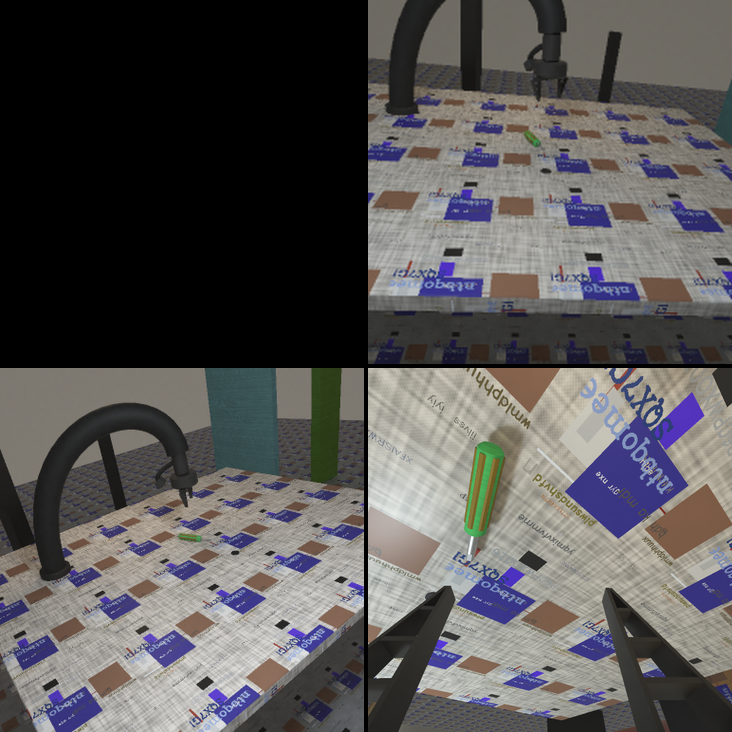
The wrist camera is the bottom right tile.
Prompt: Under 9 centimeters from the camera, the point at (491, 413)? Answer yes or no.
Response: No

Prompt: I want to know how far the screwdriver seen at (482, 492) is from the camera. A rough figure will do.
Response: 15 centimeters

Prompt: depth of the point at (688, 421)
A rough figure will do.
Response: 14 centimeters

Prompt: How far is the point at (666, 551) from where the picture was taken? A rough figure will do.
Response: 22 centimeters

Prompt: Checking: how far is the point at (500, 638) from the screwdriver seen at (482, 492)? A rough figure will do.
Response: 26 centimeters

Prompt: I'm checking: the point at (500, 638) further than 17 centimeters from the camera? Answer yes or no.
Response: Yes

